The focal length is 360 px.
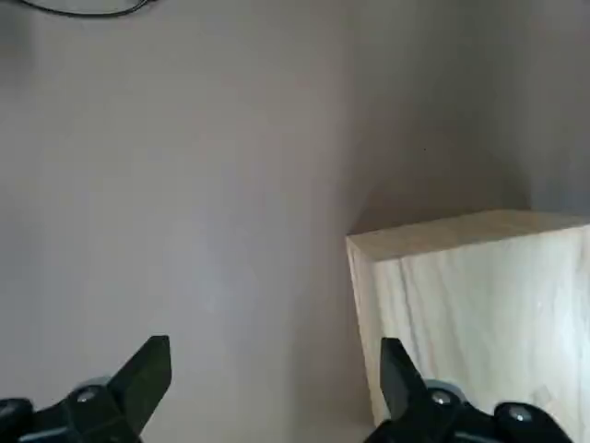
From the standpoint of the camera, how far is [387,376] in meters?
0.128

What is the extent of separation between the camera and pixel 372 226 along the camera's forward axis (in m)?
0.587

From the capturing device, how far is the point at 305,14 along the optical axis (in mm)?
552

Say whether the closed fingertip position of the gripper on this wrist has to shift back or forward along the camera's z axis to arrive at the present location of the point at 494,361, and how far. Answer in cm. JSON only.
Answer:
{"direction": "forward", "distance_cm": 24.0}

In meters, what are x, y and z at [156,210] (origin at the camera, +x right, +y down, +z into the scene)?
(-0.229, -0.026, 0.582)

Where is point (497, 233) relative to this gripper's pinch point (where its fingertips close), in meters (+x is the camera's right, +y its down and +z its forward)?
(0.243, -0.042, 0.259)

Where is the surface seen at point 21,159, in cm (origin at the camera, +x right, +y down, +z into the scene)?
(-44.4, -10.9, 57.2)

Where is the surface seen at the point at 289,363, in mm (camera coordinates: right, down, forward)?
(-11, 233, 610)

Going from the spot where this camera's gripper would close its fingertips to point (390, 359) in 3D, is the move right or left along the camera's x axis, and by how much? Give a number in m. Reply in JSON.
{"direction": "right", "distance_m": 0.041}

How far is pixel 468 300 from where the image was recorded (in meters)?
0.388

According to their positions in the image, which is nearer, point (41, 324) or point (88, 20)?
point (88, 20)

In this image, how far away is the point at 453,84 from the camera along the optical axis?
565 mm

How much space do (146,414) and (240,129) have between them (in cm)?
50.4

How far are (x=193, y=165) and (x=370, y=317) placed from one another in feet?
1.171

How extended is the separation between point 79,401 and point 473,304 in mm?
389

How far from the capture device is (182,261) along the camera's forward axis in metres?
0.591

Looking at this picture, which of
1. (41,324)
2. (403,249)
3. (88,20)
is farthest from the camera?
(41,324)

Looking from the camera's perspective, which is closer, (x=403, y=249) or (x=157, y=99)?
(x=403, y=249)

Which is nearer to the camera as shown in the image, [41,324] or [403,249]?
[403,249]

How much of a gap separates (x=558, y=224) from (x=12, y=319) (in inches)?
32.16

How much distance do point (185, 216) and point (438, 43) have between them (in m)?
0.487

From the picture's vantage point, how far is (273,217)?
0.585m

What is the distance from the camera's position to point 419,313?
1.274 feet

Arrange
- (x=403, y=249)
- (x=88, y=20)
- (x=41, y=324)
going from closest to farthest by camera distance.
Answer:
(x=403, y=249), (x=88, y=20), (x=41, y=324)

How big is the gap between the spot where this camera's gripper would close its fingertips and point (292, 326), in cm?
46.3

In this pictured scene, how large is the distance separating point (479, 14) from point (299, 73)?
29.7 centimetres

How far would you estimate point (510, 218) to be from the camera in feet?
1.611
